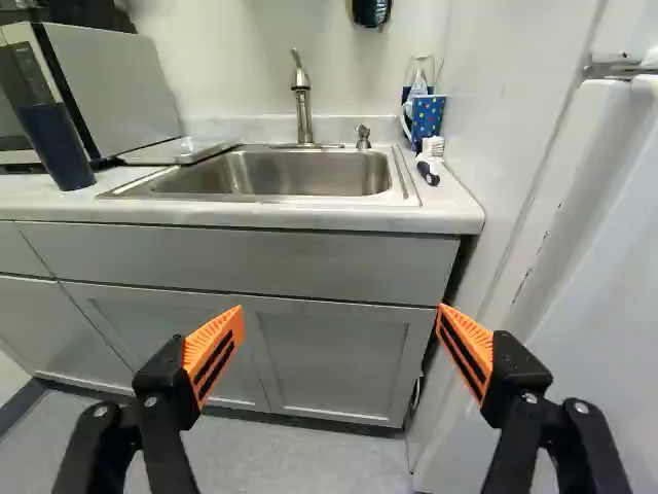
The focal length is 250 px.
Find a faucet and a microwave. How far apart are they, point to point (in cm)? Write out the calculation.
Faucet: at (300, 84), depth ~ 58.2 cm
Microwave: at (106, 76), depth ~ 62.0 cm
Offset in the image plane ~ 52.4 cm
Depth offset = 62.0 - 58.2 = 3.8 cm
Distance = sqrt(offset in the image plane**2 + depth offset**2) = sqrt(52.4**2 + 3.8**2) = 52.5 cm
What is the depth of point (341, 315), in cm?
53.2
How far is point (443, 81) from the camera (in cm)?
68.5
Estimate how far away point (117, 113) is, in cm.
66.6
